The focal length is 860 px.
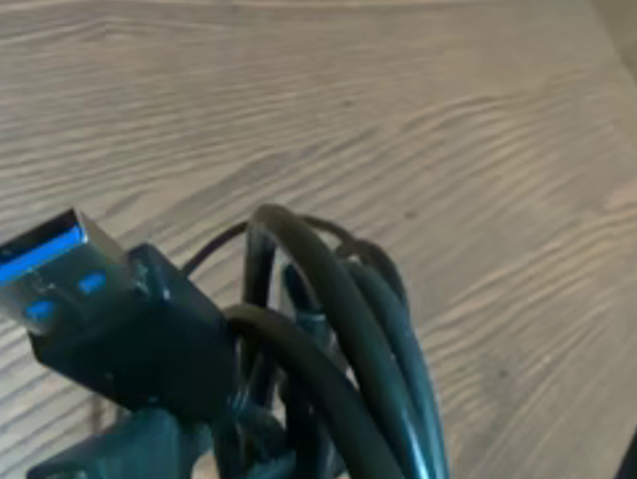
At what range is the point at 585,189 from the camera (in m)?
0.72

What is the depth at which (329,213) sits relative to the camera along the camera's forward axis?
49.1 cm

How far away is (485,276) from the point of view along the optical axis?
561mm

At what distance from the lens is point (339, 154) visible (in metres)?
0.52

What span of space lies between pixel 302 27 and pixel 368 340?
0.48 metres

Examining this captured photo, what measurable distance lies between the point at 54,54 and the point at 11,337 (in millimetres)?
145

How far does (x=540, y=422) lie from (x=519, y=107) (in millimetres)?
290

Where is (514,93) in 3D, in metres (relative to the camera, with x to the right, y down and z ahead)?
(0.164, -0.121, 0.711)

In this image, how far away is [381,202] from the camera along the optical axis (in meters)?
0.53

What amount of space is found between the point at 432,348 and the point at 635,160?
435 mm

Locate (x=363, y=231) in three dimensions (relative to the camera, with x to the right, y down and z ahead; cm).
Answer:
(2.7, -0.4, 50.2)

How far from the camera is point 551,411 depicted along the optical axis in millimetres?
535

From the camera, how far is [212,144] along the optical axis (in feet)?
1.50

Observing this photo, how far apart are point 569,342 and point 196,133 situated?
0.30 m

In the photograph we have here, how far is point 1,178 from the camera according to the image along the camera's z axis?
0.37 metres

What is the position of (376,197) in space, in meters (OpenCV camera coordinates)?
(0.037, -0.025, 0.527)

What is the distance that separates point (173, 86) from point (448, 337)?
0.676 feet

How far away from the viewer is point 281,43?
538mm
